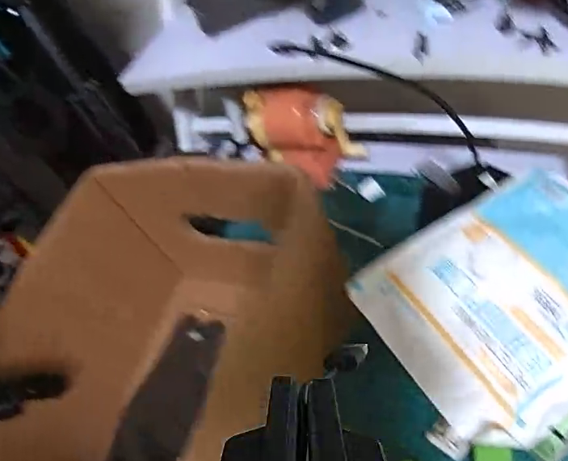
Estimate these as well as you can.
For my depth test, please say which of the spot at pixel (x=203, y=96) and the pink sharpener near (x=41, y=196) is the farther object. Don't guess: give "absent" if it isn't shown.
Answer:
absent
Can you tell how far the white shelf near (x=473, y=73) is from the camera? Don't guess: give "absent" if it isn't shown.
Answer:
320 millimeters
If I'm looking through this camera, how far away is the spot at pixel (x=287, y=316)?
Answer:
267 millimeters
